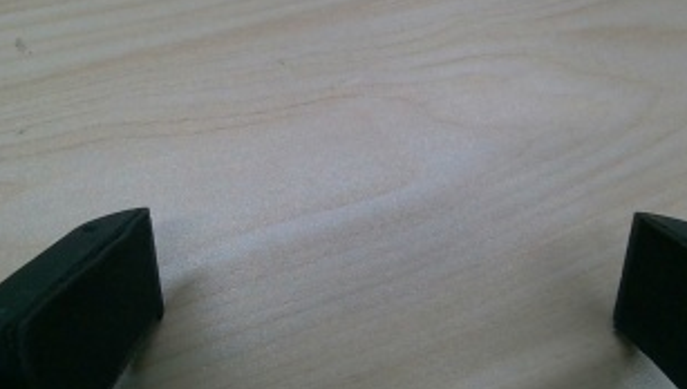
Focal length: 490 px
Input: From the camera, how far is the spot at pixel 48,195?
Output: ~11.1 cm
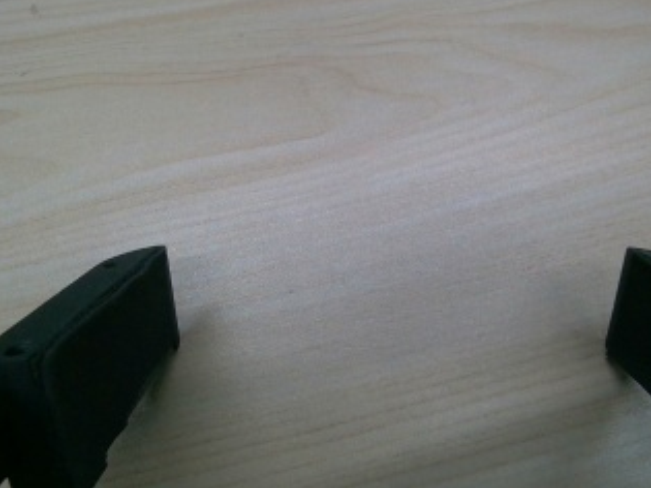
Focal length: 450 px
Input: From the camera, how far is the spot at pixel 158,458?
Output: ~9.2 cm
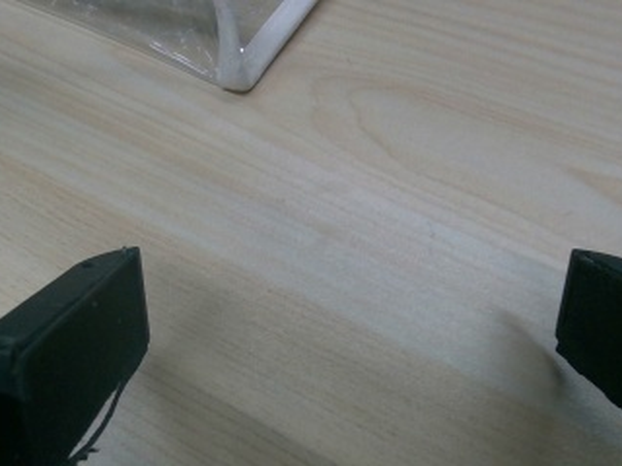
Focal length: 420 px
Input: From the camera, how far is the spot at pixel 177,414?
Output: ~9.4 cm
